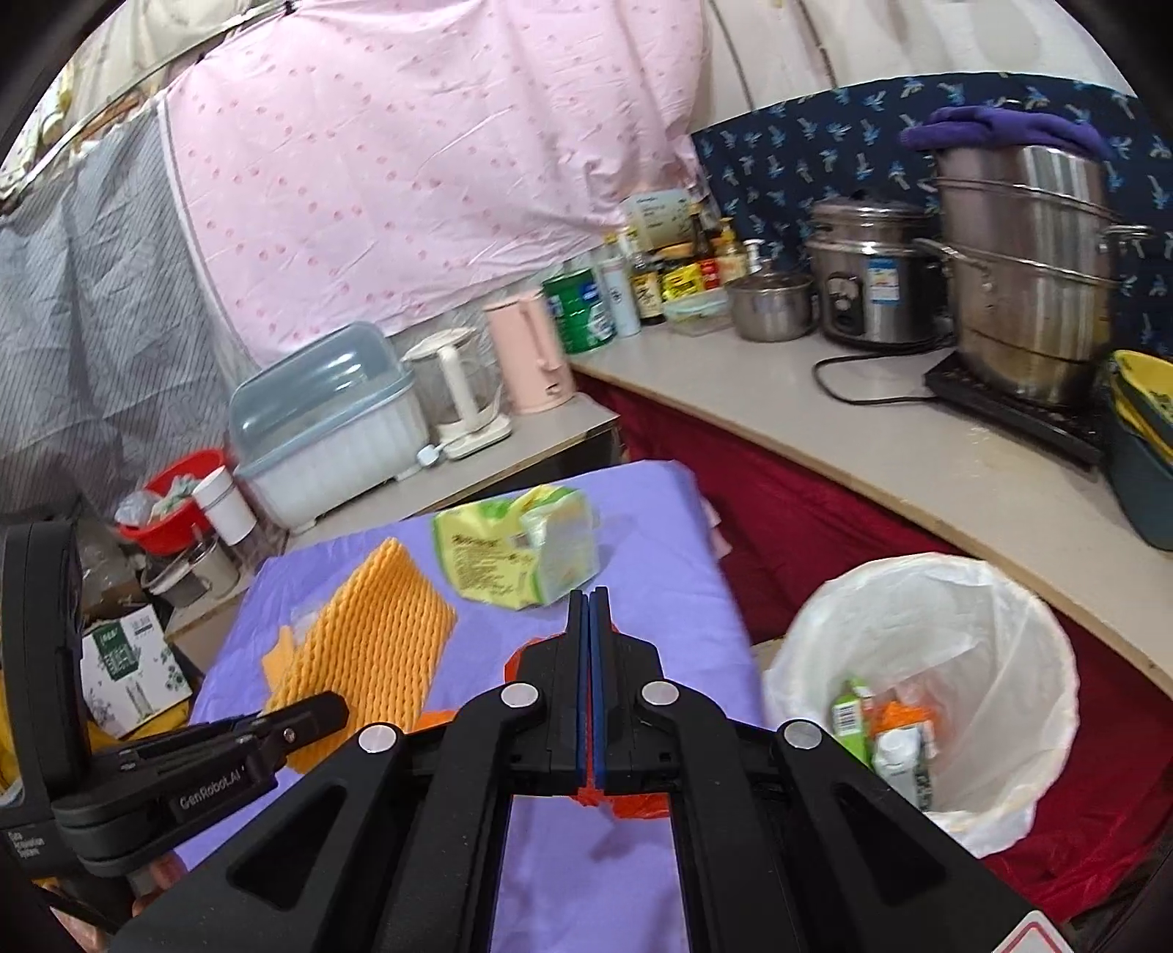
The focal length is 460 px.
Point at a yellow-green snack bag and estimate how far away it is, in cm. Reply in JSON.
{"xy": [523, 550], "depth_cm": 43.3}
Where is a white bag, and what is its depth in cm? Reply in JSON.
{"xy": [946, 627], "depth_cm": 32.2}
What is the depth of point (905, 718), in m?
0.363
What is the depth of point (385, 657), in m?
0.203
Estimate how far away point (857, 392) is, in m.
0.555
